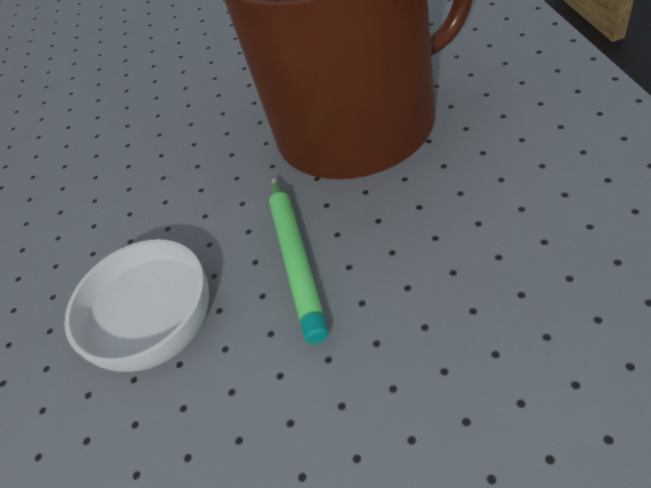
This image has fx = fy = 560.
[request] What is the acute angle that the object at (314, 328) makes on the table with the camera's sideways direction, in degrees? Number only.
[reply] 76
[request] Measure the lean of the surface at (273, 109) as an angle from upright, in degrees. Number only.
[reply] 1
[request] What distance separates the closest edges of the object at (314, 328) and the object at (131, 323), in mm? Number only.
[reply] 36
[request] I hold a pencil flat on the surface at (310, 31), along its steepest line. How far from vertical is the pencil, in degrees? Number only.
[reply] 0
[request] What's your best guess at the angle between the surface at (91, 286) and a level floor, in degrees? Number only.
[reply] 85
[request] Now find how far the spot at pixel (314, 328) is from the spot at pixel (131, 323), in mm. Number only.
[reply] 88
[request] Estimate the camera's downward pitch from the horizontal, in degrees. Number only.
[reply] 50
